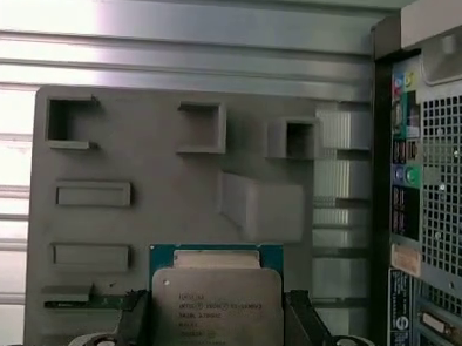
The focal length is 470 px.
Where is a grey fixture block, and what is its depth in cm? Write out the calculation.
Pixel: (74, 192)
Endpoints: (56, 192), (130, 194)
Span in pixels = sqrt((130 - 56)^2 + (194 - 192)^2) = 74 px
True span: about 5.3 cm
Depth = focal length * true span / span in pixels = 470 * 5.3 / 74 = 33.7 cm
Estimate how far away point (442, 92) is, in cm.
29.9
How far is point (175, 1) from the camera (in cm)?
36.7
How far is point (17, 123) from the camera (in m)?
0.351
